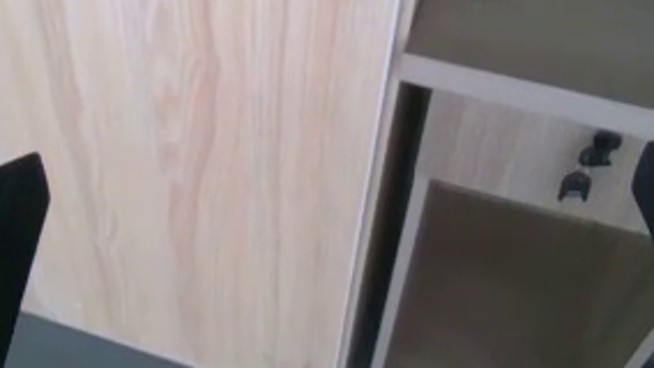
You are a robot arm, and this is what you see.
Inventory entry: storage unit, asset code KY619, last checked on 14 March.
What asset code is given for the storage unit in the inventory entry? KY619
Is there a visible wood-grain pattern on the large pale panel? Yes, there is.
What is the distance between the camera and point x=118, y=251? 87.4 cm
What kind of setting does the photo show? It shows a close view of light wooden furniture with open compartments.
depth of the point @ x=176, y=79 65.8 cm
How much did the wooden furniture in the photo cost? Can't tell from the photo.
